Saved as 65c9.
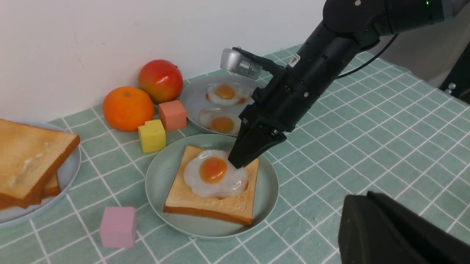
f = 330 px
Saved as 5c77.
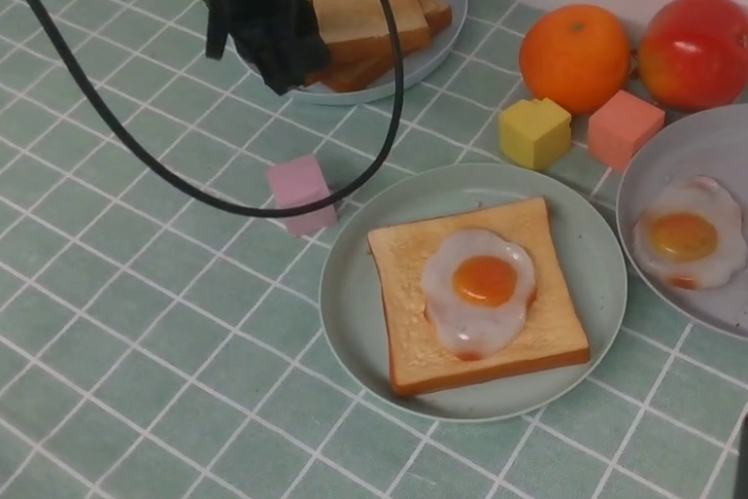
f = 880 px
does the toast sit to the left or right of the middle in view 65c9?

left

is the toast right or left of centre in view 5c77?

right

